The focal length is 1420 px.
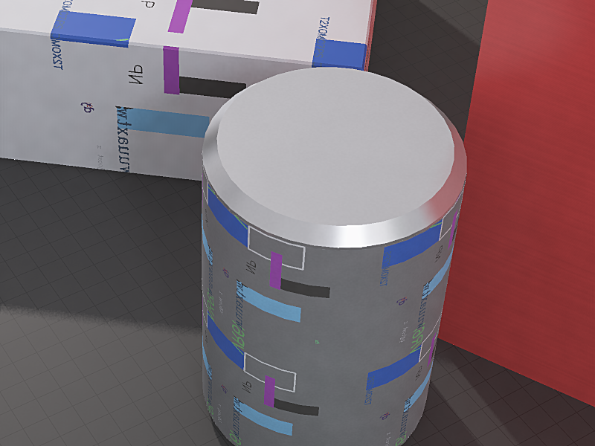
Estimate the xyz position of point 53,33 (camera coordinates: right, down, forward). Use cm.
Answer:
(-8.6, -6.6, 49.9)

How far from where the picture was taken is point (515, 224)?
1.442 feet

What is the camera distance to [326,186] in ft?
1.253

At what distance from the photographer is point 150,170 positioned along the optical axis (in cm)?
53.9

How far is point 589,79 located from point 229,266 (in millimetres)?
112

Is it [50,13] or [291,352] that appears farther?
[50,13]

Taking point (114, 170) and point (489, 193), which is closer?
point (489, 193)

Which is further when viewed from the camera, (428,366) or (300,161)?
(428,366)

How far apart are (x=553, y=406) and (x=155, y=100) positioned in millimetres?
177

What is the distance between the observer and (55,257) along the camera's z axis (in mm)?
509

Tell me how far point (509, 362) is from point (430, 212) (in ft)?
0.387

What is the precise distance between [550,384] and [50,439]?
0.544 ft

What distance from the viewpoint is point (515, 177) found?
427 mm

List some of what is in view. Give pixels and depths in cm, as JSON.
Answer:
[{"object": "can", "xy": [325, 257], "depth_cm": 37.4}]

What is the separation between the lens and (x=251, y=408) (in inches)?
16.94

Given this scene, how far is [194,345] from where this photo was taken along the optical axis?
1.586 feet

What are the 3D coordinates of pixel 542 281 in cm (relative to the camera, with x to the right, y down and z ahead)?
(7.7, 1.8, 44.9)

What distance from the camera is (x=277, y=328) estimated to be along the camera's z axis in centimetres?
39.9
